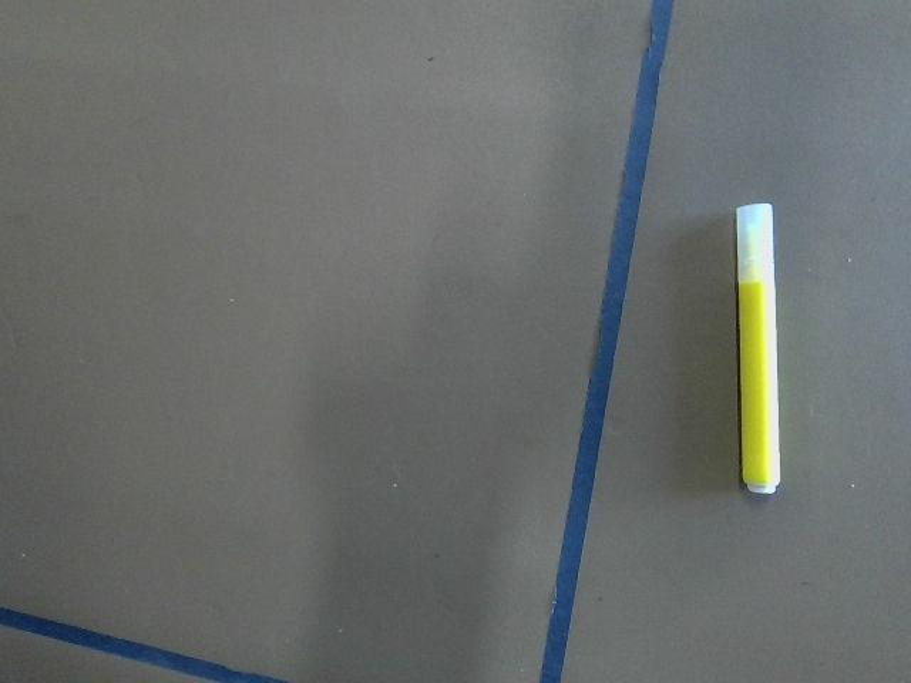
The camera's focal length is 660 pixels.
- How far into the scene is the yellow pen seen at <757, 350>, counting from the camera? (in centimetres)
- 30.3 centimetres
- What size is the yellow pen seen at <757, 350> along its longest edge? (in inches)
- 5.2 inches
